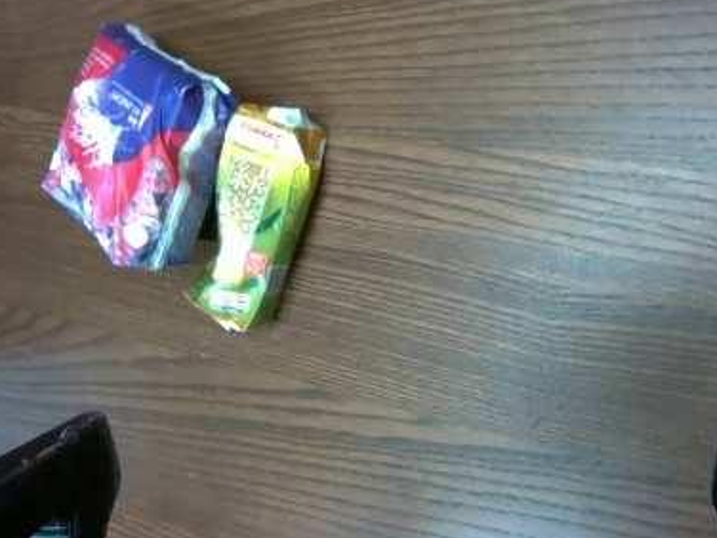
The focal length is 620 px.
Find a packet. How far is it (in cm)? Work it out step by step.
Pixel: (271, 157)
Endpoints: (228, 329), (284, 107)
Size in the image = √((284 − 228)² + (329 − 107)²) = 229 px
Real size ≈ 13.9 cm
Distance from the camera = focal length × real size / size in the image = 620 × 13.9 / 229 = 37.6 cm
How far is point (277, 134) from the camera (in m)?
0.38
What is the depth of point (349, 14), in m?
0.41
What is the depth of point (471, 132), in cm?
37.1
